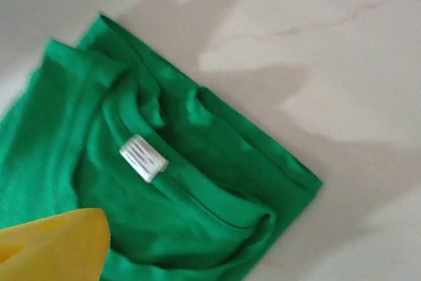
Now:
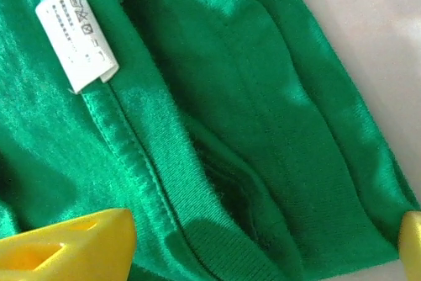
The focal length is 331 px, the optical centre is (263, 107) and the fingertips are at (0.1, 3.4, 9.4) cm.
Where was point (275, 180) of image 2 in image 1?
[250, 187]
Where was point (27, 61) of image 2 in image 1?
[119, 178]
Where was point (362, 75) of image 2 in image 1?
[269, 130]
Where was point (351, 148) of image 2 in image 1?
[275, 158]
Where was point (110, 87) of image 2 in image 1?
[165, 173]
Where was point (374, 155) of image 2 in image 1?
[284, 157]
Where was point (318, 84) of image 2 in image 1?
[253, 139]
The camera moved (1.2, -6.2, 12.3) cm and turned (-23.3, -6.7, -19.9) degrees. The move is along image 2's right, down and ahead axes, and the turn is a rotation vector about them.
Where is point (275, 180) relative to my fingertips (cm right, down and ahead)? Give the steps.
In image 1: (250, 187)
Lens distortion: small
Corrected for the turn = (250, 187) rotated by (23.3, 6.7, 19.9) degrees = (286, 51)
Disparity in y = 51 - 180 = -129 px
Pixels from centre = 51 - 107 = -56 px
Depth = (focal length * move down - pixels from centre * move ahead) / disparity = (331 * (-6.2) - (-56) * 12.3) / (-129) = (-2052.2 - (-688.8)) / (-129) = -1363.4 / (-129) = 10.6 cm
Right of the camera = (x - centre x) * depth / focal length = (275 - 263) * 10.6 / 331 = 0.4 cm
Down from the camera = (y - centre y) * depth / focal length = (180 - 107) * 10.6 / 331 = 2.3 cm
Offset = (right, down, depth) - fingertips = (0.4, 2.3, 10.6) - (0.1, 3.4, 9.4) = (0.3, -1.1, 1.2) cm
If I closed now, would that point be between the fingertips? maybe
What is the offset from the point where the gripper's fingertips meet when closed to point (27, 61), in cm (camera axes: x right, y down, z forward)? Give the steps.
In image 1: (119, 178)
Lens distortion: small
Corrected for the turn = (119, 178) rotated by (23.3, 6.7, 19.9) degrees = (168, -2)
Disparity in x = 168 - 27 = 141 px
Pixels from centre = 168 - 263 = -95 px
Depth = (focal length * move right - pixels from centre * move ahead) / disparity = (331 * 1.2 - (-95) * 12.3) / 141 = (397.2 - (-1168.5)) / 141 = 1565.7 / 141 = 11.1 cm
Right of the camera = (x - centre x) * depth / focal length = (27 - 263) * 11.1 / 331 = -7.9 cm
Down from the camera = (y - centre y) * depth / focal length = (61 - 107) * 11.1 / 331 = -1.5 cm
Offset = (right, down, depth) - fingertips = (-7.9, -1.5, 11.1) - (0.1, 3.4, 9.4) = (-8.0, -4.9, 1.7) cm
If I closed now, would that point be between the fingertips? no
